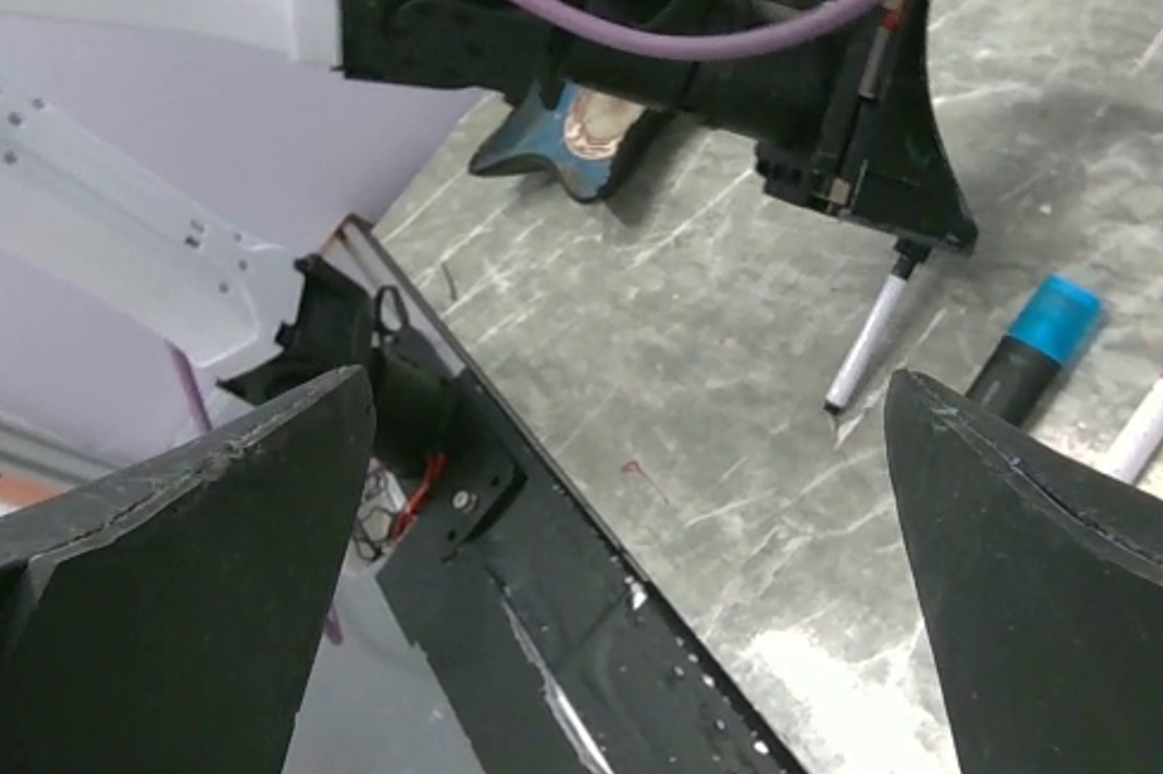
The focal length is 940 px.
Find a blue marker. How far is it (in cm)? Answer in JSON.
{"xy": [1049, 332], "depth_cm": 38.3}
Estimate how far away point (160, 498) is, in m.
0.09
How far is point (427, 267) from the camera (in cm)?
72.7
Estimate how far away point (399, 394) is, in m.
0.57
